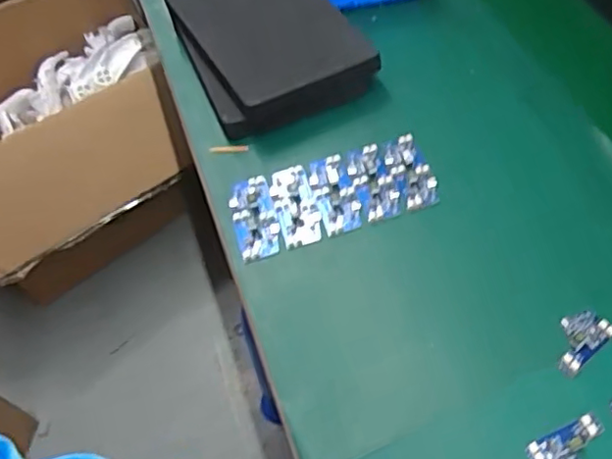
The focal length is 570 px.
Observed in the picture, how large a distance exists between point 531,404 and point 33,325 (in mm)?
1401

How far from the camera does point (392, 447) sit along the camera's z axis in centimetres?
39.6

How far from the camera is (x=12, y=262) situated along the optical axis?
1.194 meters

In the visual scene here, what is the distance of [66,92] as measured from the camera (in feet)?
5.036

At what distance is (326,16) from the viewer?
2.136 feet

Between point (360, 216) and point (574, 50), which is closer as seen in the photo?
point (360, 216)

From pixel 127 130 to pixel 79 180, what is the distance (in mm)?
132

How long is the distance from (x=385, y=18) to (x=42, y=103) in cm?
113.1

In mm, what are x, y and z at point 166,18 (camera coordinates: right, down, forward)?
(-164, -268, 795)

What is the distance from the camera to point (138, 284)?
1.513m

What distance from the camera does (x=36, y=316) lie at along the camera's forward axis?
1553mm

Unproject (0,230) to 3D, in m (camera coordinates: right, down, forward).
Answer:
(-0.532, 0.007, 1.195)

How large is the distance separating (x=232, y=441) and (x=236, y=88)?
0.861m

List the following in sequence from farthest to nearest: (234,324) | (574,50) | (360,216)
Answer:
1. (234,324)
2. (574,50)
3. (360,216)

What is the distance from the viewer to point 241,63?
621 mm

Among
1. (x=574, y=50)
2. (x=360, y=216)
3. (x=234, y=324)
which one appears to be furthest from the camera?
(x=234, y=324)

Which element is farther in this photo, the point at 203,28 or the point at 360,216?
the point at 203,28

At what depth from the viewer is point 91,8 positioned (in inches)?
63.46

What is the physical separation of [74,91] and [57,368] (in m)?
0.638

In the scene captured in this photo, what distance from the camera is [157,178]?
1256mm

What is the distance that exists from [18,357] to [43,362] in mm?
65

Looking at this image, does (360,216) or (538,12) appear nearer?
(360,216)

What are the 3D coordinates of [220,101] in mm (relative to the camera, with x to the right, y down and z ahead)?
(-78, -128, 614)
